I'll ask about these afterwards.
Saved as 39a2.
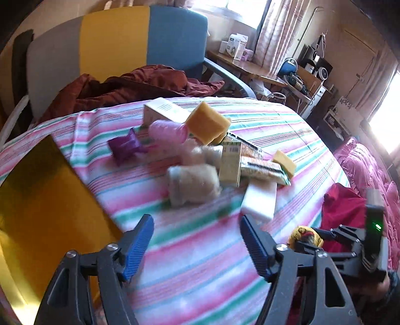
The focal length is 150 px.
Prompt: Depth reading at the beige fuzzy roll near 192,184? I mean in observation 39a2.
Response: 0.209 metres

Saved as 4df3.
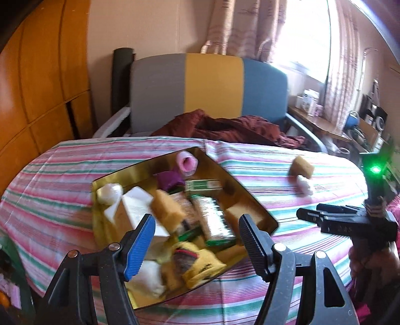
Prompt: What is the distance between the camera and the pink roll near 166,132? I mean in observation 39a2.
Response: 0.243 metres

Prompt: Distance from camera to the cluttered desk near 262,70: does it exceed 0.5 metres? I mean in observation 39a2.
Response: yep

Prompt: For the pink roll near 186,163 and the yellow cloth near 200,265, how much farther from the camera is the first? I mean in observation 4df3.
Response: 0.156 metres

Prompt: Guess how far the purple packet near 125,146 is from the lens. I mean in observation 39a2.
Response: 0.234 metres

